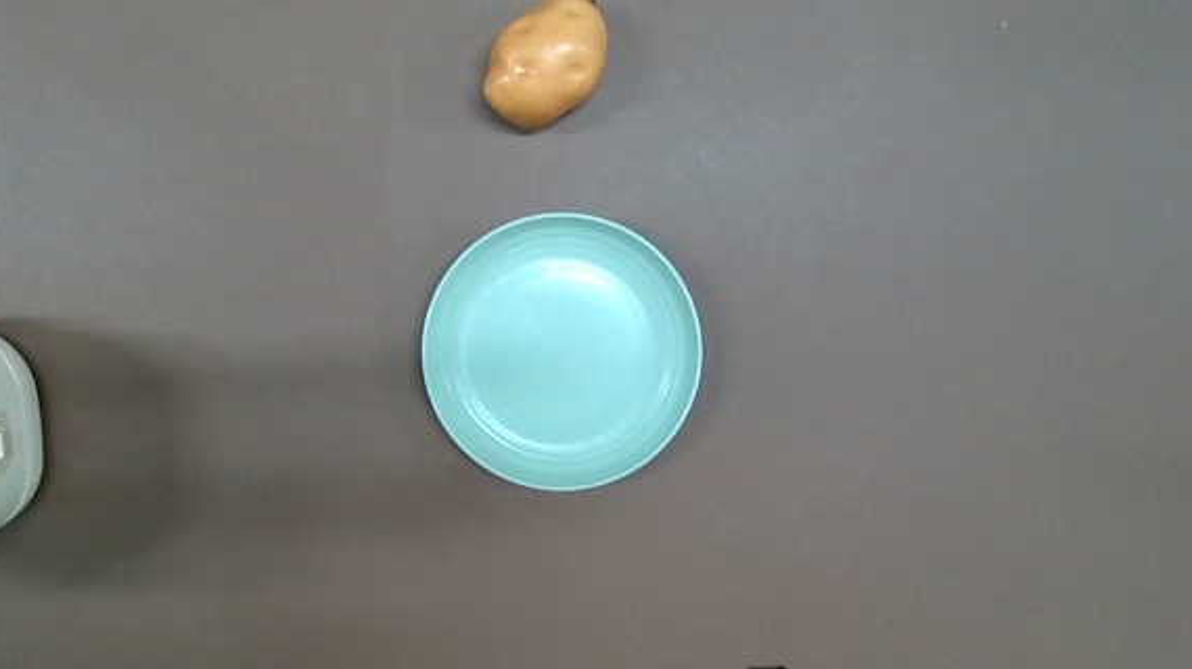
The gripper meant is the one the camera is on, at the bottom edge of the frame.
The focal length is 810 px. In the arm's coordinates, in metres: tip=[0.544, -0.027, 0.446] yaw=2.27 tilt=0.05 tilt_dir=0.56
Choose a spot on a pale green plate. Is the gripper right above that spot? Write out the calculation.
Pale green plate: pixel (563, 352)
Going straight down, the gripper lands at: (560, 356)
Gap right in the image ≈ 0.002 m
Gap up in the image ≈ 0.004 m
Image right, in the arm's axes = (cos(yaw), sin(yaw)) = (cos(2.27), sin(2.27)) = (-0.644, 0.765)
Image up, in the arm's axes = (-sin(yaw), cos(yaw)) = (-0.765, -0.644)
Move = gap right × image right + gap up × image up = 0.002 × (-0.644, 0.765) + 0.004 × (-0.765, -0.644) = (-0.004, -0.001) m
Target = tip + move = (0.544, -0.027) + (-0.004, -0.001) = (0.540, -0.028) m
Distance to move = √((-0.004)² + (-0.001)²) = 0.004 m
Lined up (within 0.02 m)? 0.004 < 0.02, so yes
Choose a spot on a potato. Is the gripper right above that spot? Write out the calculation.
Potato: pixel (544, 61)
Going straight down, the gripper lands at: (560, 356)
Gap right in the image ≈ -0.005 m
Gap up in the image ≈ 0.194 m
Image right, in the arm's axes = (cos(yaw), sin(yaw)) = (cos(2.27), sin(2.27)) = (-0.644, 0.765)
Image up, in the arm's axes = (-sin(yaw), cos(yaw)) = (-0.765, -0.644)
Move = gap right × image right + gap up × image up = -0.005 × (-0.644, 0.765) + 0.194 × (-0.765, -0.644) = (-0.145, -0.129) m
Target = tip + move = (0.544, -0.027) + (-0.145, -0.129) = (0.399, -0.156) m
Distance to move = √((-0.145)² + (-0.129)²) = 0.194 m
Lined up (within 0.02 m)? 0.194 ≥ 0.02, so no
